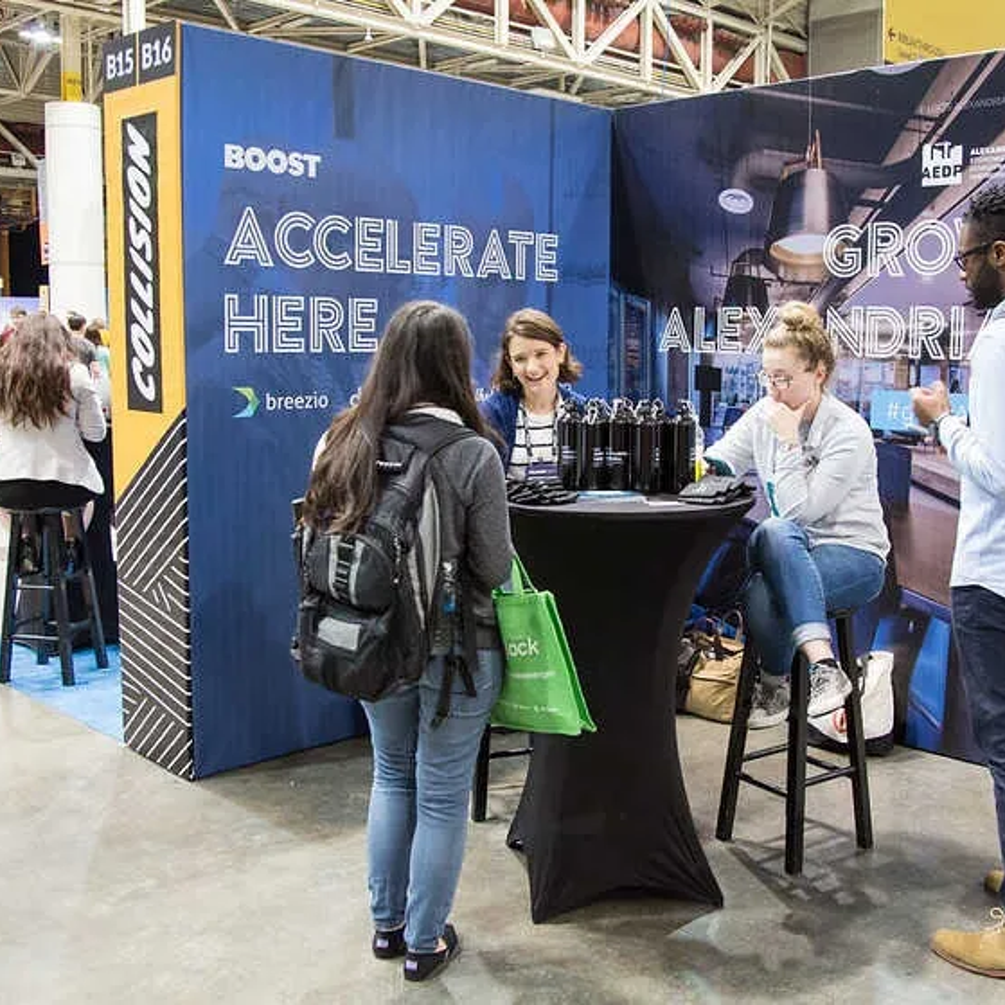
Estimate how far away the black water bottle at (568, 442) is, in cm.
297.2
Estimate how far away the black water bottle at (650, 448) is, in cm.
293.0
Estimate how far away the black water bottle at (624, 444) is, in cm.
292.6
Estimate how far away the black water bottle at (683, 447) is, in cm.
294.9
